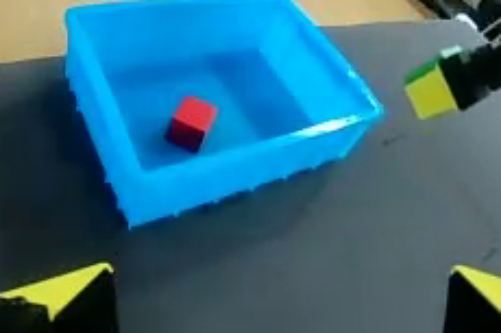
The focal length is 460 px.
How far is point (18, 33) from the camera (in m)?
1.322
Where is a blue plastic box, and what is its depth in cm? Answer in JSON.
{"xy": [216, 188], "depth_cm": 32.5}
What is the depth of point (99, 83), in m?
0.285
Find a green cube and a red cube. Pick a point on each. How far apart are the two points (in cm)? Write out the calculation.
Green cube: pixel (434, 88), depth ~ 21.8 cm
Red cube: pixel (190, 122), depth ~ 34.7 cm
Offset in the image plane ~ 14.6 cm
Depth offset = 34.7 - 21.8 = 12.9 cm
Distance = sqrt(offset in the image plane**2 + depth offset**2) = sqrt(14.6**2 + 12.9**2) = 19.5 cm
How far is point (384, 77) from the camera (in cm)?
56.0
